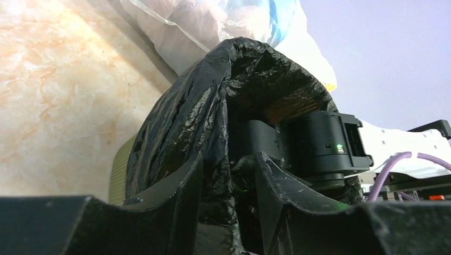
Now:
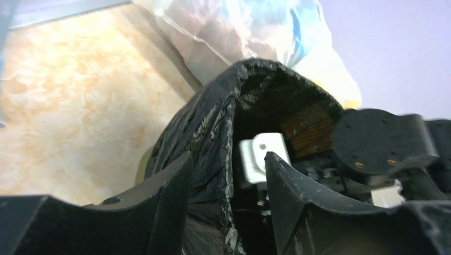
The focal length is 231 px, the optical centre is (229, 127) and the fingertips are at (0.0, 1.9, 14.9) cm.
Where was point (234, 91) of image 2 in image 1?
[226, 72]
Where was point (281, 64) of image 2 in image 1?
[268, 45]
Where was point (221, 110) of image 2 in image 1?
[216, 94]
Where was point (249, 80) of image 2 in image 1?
[236, 63]
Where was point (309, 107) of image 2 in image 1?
[295, 92]
